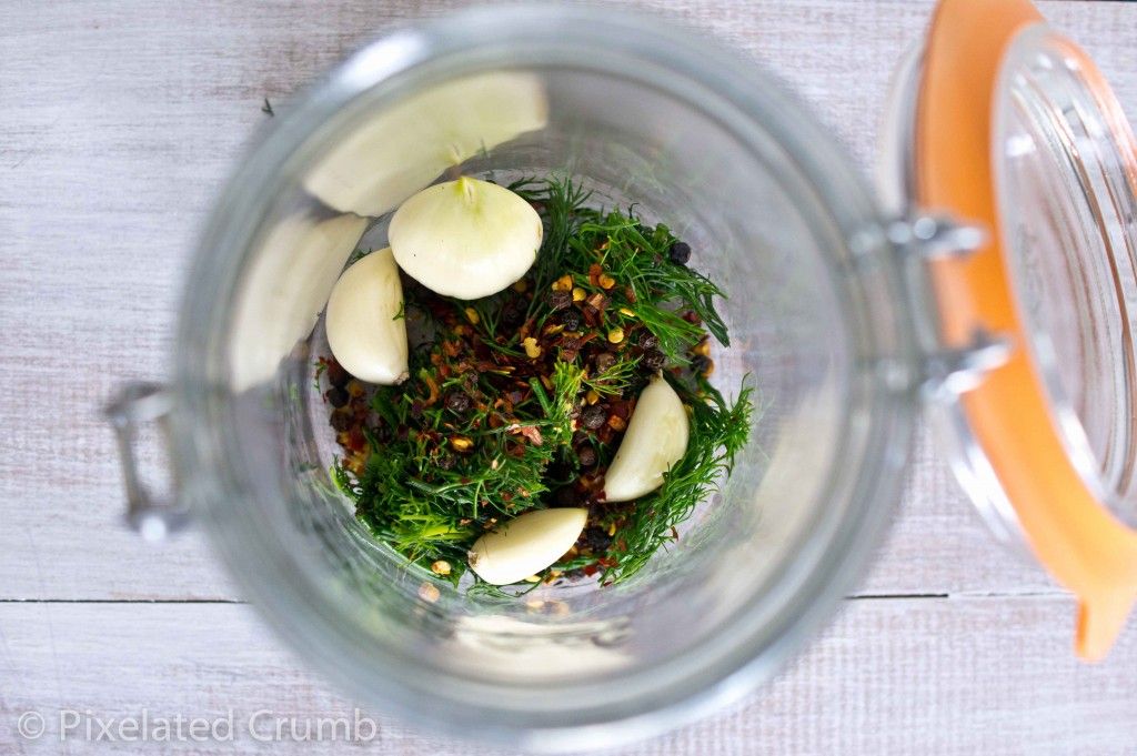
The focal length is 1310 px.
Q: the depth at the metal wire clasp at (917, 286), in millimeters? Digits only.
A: 206
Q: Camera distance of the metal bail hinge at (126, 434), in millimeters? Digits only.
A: 219
